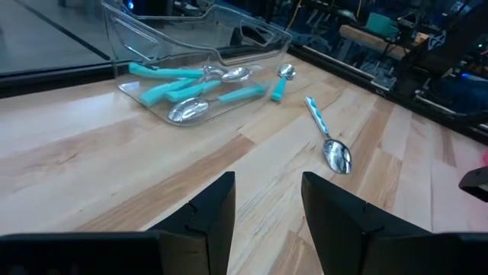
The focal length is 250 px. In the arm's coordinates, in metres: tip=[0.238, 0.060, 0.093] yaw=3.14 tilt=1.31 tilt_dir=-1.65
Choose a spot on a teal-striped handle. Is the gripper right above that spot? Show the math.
Teal-striped handle: at (138, 69)
Where the gripper would land: below the image
Offset right in the image: about -0.149 m
Offset up in the image: about 0.273 m
Image right, in the arm's axes = (cos(yaw), sin(yaw)) = (cos(3.14), sin(3.14)) = (-1.000, 0.002)
Image up, in the arm's axes = (-sin(yaw), cos(yaw)) = (-0.002, -1.000)
Move = offset right * image right + offset up * image up = -0.149 * (-1.000, 0.002) + 0.273 * (-0.002, -1.000) = (0.148, -0.273) m
Target = tip + move = (0.238, 0.060) + (0.148, -0.273) = (0.386, -0.213) m
Length of the move = sqrt(0.148^2 + (-0.273)^2) = 0.311 m
Lined up (within 0.02 m)? 0.311 >= 0.02, so no
